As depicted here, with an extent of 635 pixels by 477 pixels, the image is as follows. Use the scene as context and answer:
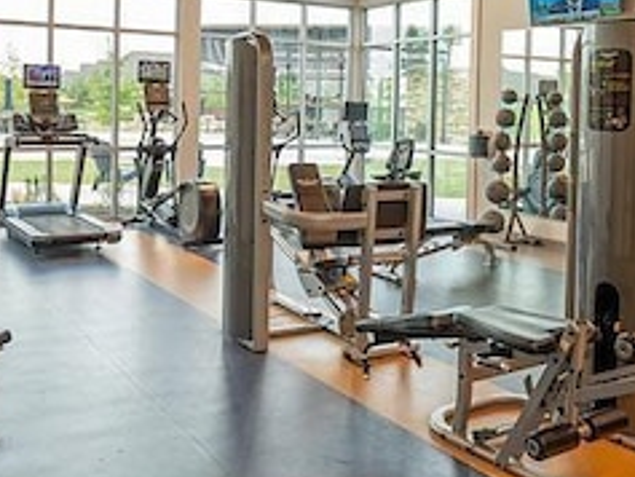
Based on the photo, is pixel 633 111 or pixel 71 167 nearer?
pixel 633 111

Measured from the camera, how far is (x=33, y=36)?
33.1ft

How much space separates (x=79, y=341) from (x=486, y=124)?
6.17 metres

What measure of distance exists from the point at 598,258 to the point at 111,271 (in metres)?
4.59

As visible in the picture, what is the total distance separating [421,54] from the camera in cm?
1142

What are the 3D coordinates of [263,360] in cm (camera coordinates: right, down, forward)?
(-31, 69, 510)

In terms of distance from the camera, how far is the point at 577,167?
419 centimetres

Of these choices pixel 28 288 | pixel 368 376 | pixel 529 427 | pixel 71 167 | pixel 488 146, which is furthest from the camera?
pixel 71 167

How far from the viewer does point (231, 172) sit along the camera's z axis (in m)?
5.30

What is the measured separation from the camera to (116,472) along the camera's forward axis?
11.8ft

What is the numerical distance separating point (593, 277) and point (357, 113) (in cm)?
565

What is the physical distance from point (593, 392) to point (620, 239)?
2.80ft

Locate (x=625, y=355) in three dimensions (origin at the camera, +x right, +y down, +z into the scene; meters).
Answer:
(1.18, 0.43, 3.33)

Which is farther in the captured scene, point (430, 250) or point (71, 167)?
point (71, 167)

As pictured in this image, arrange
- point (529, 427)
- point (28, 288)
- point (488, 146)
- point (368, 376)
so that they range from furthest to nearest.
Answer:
point (488, 146) > point (28, 288) > point (368, 376) > point (529, 427)

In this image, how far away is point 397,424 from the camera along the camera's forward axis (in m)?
4.20

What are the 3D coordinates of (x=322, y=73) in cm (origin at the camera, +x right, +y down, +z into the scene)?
(9, -247, 1246)

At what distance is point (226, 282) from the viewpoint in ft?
18.0

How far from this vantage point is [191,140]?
11.3 meters

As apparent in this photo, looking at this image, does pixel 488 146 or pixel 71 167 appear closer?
pixel 488 146

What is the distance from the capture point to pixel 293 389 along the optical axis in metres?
4.62

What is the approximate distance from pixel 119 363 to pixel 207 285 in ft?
6.91

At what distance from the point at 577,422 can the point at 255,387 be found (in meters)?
1.70
